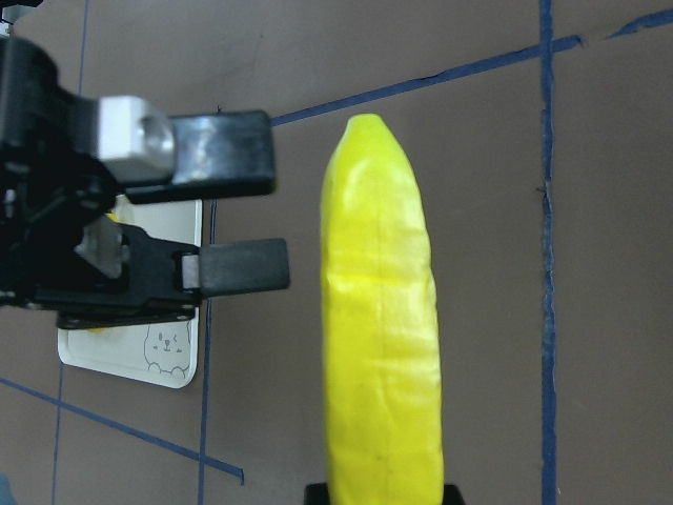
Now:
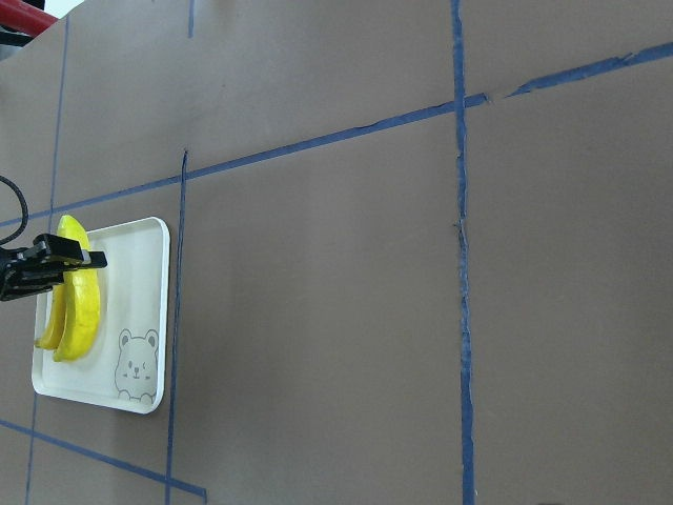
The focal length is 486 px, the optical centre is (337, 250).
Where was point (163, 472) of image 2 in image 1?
[197, 449]
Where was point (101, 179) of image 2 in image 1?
hidden
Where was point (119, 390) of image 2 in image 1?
[149, 363]
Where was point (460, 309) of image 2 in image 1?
[542, 286]
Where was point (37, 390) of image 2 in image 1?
[63, 360]
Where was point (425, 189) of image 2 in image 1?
[501, 148]
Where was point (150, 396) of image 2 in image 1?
[182, 369]
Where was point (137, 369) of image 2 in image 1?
[167, 342]
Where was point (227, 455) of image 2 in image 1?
[267, 435]
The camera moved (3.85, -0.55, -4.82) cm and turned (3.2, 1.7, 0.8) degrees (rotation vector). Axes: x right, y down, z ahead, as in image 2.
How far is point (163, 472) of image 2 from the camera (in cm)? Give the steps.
Match in image 1: (197, 449)
Lens distortion: small
With the camera's turn undone = (197, 449) rotated by (-3.2, -1.7, -0.8) degrees = (181, 486)
Shift in x = 181 - 163 = 18 px
Pixels from centre = 181 - 337 = -156 px
Depth = (focal length × move right - pixels from centre × move ahead) / shift = (486 × 3.85 - (-156) × (-4.82)) / 18 = (1871.1 - 751.92) / 18 = 1119.18 / 18 = 62.2 cm
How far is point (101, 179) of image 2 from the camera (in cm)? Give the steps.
Match in image 1: hidden, so can't triangulate
Estimated depth ≈ 80.8 cm
